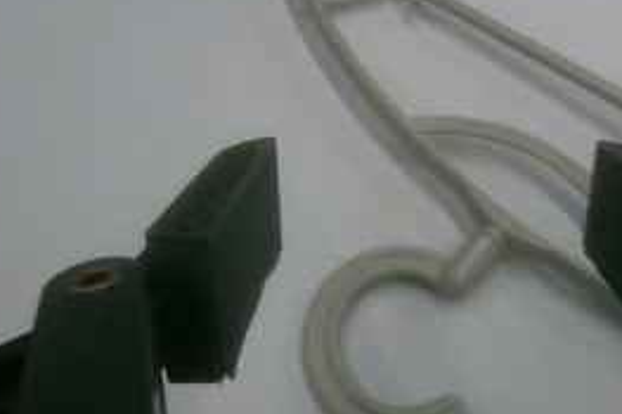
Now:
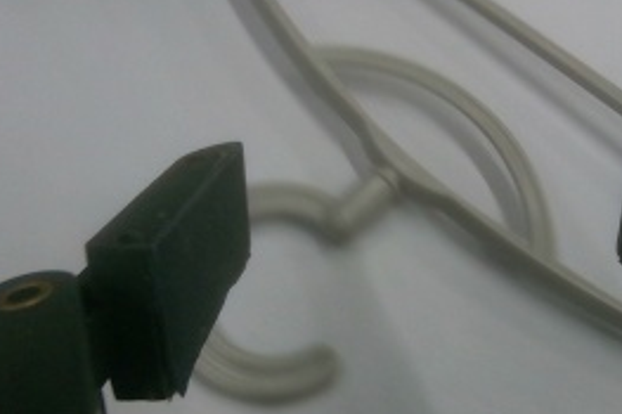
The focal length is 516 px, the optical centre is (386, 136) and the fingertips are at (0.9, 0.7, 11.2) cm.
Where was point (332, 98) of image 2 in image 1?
[431, 162]
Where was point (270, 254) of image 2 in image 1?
[393, 312]
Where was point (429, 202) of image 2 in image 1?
[533, 256]
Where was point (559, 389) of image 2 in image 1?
out of view
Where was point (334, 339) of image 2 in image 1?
[460, 390]
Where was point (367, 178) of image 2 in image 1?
[474, 237]
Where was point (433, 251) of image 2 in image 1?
[543, 304]
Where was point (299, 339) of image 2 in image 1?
[428, 390]
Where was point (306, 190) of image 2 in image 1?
[418, 251]
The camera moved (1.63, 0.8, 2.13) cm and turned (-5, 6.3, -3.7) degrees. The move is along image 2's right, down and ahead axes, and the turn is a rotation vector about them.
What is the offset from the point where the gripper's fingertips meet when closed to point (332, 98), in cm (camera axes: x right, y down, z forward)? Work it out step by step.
Match in image 1: (431, 162)
Lens distortion: small
With the camera's turn undone = (431, 162) rotated by (5, -6.3, 3.7) degrees = (374, 118)
Parallax in x = 374 − 332 = 42 px
Pixels from centre = 374 − 386 = -12 px
Depth = (focal length × move right − pixels from centre × move ahead) ÷ parallax = (516 × 1.63 − (-12) × 2.13) ÷ 42 = (841.08 − (-25.56)) ÷ 42 = 866.64 ÷ 42 = 20.6 cm
Right of the camera = (x − centre x) × depth ÷ focal length = (332 − 386) × 20.6 ÷ 516 = -2.2 cm
Down from the camera = (y − centre y) × depth ÷ focal length = (98 − 136) × 20.6 ÷ 516 = -1.5 cm
Offset = (right, down, depth) − fingertips = (-2.2, -1.5, 20.6) − (0.9, 0.7, 11.2) = (-3.1, -2.2, 9.4) cm
Would closing now pinch that exact spot? no
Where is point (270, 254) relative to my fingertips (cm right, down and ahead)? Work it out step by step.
Match in image 1: (393, 312)
Lens distortion: small
With the camera's turn undone = (393, 312) rotated by (5, -6.3, 3.7) degrees = (327, 262)
Parallax in x = 327 − 270 = 57 px
Pixels from centre = 327 − 386 = -59 px
Depth = (focal length × move right − pixels from centre × move ahead) ÷ parallax = (516 × 1.63 − (-59) × 2.13) ÷ 57 = (841.08 − (-125.67)) ÷ 57 = 966.75 ÷ 57 = 17.0 cm
Right of the camera = (x − centre x) × depth ÷ focal length = (270 − 386) × 17.0 ÷ 516 = -3.8 cm
Down from the camera = (y − centre y) × depth ÷ focal length = (254 − 136) × 17.0 ÷ 516 = 3.9 cm
Offset = (right, down, depth) − fingertips = (-3.8, 3.9, 17.0) − (0.9, 0.7, 11.2) = (-4.7, 3.2, 5.8) cm
Would closing now pinch that exact spot? no
